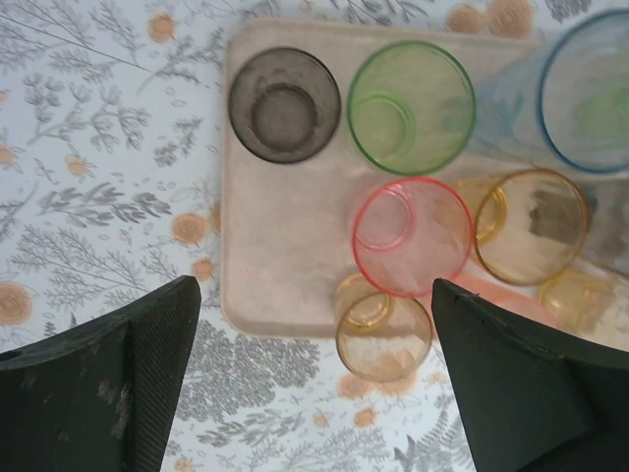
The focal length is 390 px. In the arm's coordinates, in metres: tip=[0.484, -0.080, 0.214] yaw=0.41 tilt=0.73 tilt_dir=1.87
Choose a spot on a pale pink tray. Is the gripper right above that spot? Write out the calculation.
Pale pink tray: at (280, 246)
Where the gripper would land: (295, 226)
Error right in the picture ≈ -0.013 m
Error up in the picture ≈ -0.018 m
Picture right, in the arm's axes = (cos(yaw), sin(yaw)) = (cos(0.41), sin(0.41)) = (0.917, 0.399)
Picture up, in the arm's axes = (-sin(yaw), cos(yaw)) = (-0.399, 0.917)
Move = error right × picture right + error up × picture up = -0.013 × (0.917, 0.399) + (-0.018) × (-0.399, 0.917) = (-0.005, -0.022) m
Target = tip + move = (0.484, -0.080) + (-0.005, -0.022) = (0.479, -0.102) m
Length of the move = √((-0.005)² + (-0.022)²) = 0.023 m
Lined up (within 0.02 m)? 0.023 ≥ 0.02, so no
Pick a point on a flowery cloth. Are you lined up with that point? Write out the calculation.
Flowery cloth: at (98, 197)
Where the gripper would land: (295, 226)
Error right in the picture ≈ -0.168 m
Error up in the picture ≈ 0.026 m
Picture right, in the arm's axes = (cos(yaw), sin(yaw)) = (cos(0.41), sin(0.41)) = (0.917, 0.399)
Picture up, in the arm's axes = (-sin(yaw), cos(yaw)) = (-0.399, 0.917)
Move = error right × picture right + error up × picture up = -0.168 × (0.917, 0.399) + 0.026 × (-0.399, 0.917) = (-0.164, -0.043) m
Target = tip + move = (0.484, -0.080) + (-0.164, -0.043) = (0.320, -0.123) m
Length of the move = √((-0.164)² + (-0.043)²) = 0.170 m
Lined up (within 0.02 m)? 0.170 ≥ 0.02, so no
